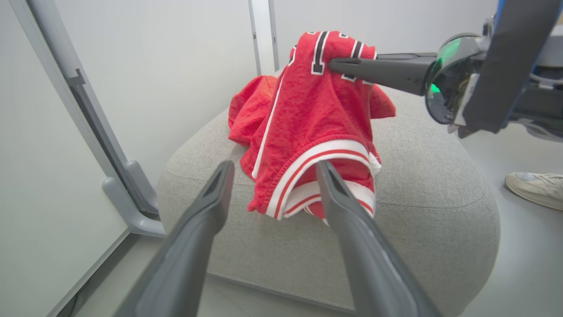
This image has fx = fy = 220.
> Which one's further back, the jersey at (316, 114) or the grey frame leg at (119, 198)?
Checking the jersey at (316, 114) against the grey frame leg at (119, 198), the farther from the camera turns out to be the grey frame leg.
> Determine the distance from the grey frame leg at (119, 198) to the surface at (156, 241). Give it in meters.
Taking depth into account, the grey frame leg at (119, 198) and the surface at (156, 241) are 0.175 m apart.
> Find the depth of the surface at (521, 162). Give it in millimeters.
The distance between the lens and the surface at (521, 162) is 750 mm.
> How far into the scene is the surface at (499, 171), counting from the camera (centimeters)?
The distance between the lens and the surface at (499, 171) is 72.3 cm.
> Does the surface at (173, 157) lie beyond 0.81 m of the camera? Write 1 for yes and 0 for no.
0
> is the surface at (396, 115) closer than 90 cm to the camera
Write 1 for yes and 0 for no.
1
